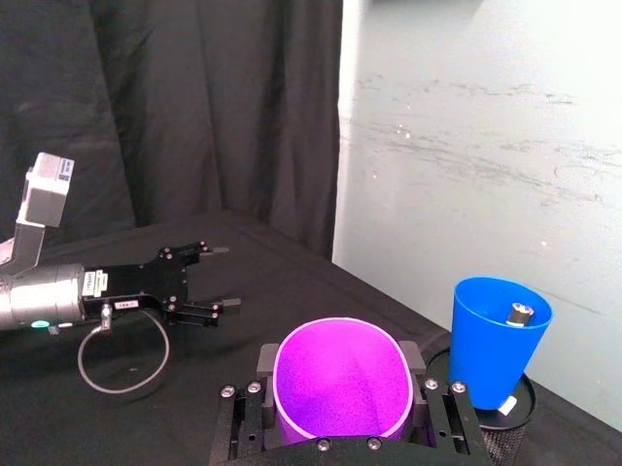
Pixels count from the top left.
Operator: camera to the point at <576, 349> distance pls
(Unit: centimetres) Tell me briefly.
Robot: It's 68 centimeters away.
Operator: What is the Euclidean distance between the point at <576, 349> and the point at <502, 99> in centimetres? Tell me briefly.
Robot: Best guess: 46 centimeters.
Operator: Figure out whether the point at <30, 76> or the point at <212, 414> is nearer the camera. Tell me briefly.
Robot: The point at <212, 414> is closest.
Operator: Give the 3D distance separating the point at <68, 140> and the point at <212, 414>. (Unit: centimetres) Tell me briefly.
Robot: roughly 57 centimeters
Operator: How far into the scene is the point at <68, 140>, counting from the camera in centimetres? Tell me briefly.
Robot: Somewhere near 68 centimeters.
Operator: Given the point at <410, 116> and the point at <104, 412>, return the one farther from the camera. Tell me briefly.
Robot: The point at <410, 116>, by depth.
